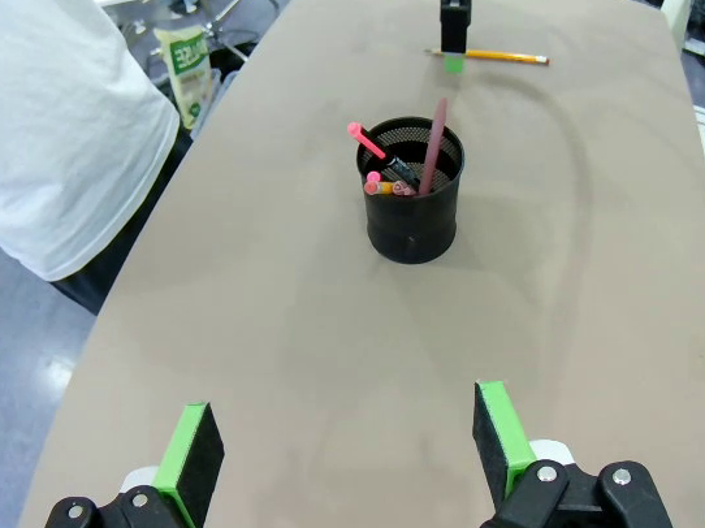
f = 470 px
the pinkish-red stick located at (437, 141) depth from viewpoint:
13 in
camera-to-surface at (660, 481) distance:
12 in
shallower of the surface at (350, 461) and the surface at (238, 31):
the surface at (350, 461)
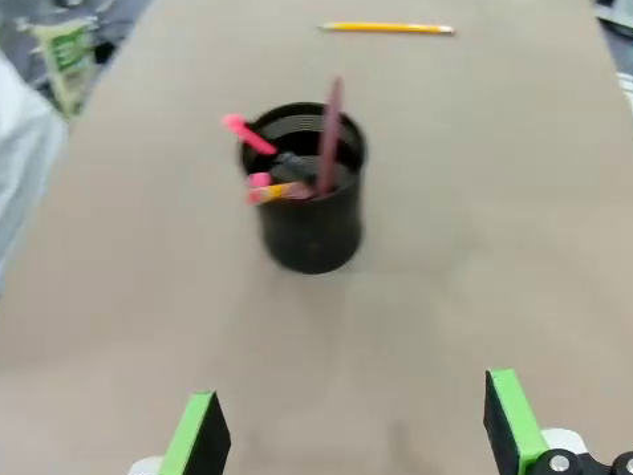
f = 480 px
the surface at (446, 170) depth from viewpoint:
16 in
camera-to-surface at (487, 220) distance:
15 in
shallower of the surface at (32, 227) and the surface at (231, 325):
the surface at (231, 325)
